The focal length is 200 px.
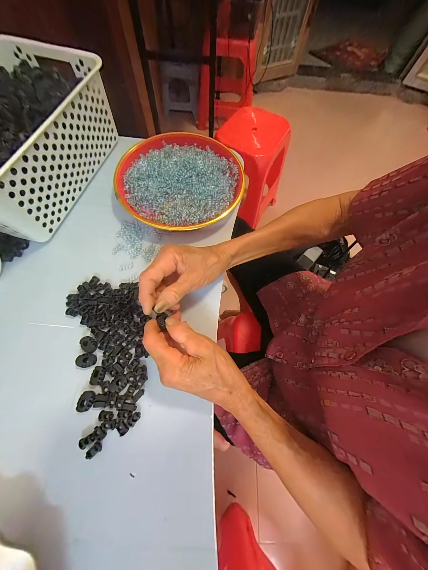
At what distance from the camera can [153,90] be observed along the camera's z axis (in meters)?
1.44

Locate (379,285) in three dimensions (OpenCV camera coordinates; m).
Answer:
(0.171, 0.001, 0.205)

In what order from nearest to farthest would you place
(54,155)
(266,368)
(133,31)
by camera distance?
1. (54,155)
2. (266,368)
3. (133,31)

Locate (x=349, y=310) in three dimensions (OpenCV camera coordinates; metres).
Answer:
(0.157, 0.029, 0.229)

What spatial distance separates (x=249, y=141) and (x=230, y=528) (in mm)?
1517

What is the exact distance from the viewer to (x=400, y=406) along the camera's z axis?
0.505ft

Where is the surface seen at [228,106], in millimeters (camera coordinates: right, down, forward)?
(113, -1365, 1512)

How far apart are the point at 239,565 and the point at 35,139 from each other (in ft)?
3.67

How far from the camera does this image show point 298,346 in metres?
0.33

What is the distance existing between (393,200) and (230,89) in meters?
2.12

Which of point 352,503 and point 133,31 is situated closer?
point 352,503

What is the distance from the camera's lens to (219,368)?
204mm

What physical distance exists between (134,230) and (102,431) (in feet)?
0.91

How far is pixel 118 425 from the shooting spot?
224mm

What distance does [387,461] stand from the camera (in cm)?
16.2

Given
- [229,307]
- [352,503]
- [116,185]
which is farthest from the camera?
[229,307]

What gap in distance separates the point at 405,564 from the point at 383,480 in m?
0.07

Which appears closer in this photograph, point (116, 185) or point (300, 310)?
point (116, 185)

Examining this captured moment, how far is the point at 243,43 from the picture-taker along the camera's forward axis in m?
1.19

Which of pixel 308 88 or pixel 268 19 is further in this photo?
pixel 308 88

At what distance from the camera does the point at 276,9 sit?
1.10 meters

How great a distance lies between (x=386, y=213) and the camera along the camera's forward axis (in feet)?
0.79
